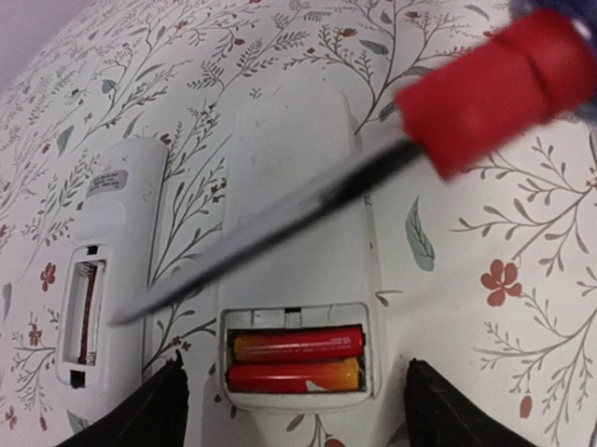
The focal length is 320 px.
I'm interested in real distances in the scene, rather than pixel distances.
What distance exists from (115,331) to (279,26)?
22.2 cm

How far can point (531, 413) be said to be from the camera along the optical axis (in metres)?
0.078

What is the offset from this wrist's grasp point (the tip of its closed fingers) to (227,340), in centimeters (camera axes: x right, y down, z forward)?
(-2.3, -1.1, 0.6)

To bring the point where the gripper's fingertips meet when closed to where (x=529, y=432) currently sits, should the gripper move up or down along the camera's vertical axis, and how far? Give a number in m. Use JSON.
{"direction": "down", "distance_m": 0.025}

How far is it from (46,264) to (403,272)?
0.634 ft

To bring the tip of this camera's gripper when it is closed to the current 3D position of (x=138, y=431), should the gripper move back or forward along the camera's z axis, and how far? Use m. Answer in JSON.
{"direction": "back", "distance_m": 0.035}

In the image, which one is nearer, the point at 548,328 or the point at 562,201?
the point at 548,328

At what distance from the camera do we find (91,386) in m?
0.092

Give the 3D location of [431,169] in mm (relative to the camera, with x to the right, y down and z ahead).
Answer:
(60, -22, 130)

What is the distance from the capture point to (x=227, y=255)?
0.388ft

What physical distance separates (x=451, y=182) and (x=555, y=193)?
0.054 m

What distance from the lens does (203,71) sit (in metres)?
0.198

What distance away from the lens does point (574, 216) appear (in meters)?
0.106

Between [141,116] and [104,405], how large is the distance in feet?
0.568

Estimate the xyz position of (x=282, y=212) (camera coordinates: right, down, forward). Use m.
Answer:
(-0.005, -0.002, 0.114)

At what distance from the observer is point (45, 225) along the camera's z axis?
6.46 inches

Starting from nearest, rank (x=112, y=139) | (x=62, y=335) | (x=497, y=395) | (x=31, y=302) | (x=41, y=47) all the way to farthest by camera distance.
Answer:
1. (x=497, y=395)
2. (x=62, y=335)
3. (x=31, y=302)
4. (x=112, y=139)
5. (x=41, y=47)

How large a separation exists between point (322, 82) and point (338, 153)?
2.75 inches

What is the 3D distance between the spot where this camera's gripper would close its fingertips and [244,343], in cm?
2.1

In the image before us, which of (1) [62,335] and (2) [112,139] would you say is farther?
(2) [112,139]

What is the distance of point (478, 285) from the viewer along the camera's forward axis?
0.343ft

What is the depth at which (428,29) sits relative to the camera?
0.180 meters

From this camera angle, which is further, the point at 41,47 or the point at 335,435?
the point at 41,47

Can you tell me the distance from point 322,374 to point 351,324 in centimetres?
1.8

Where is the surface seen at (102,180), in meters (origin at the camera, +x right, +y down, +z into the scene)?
(-0.095, -0.019, 0.136)

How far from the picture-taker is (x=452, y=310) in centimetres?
10.3

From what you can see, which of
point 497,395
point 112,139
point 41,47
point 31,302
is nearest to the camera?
point 497,395
